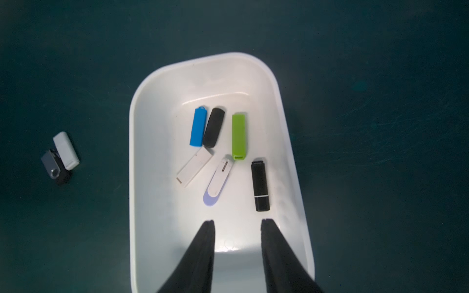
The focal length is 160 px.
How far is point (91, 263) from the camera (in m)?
0.22
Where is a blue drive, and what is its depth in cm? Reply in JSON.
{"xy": [201, 112], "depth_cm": 23.8}
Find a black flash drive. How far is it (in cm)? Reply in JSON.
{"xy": [215, 119], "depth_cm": 23.5}
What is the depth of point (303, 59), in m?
0.25
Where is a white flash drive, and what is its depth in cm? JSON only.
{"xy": [201, 158], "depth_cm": 23.0}
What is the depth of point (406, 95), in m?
0.23
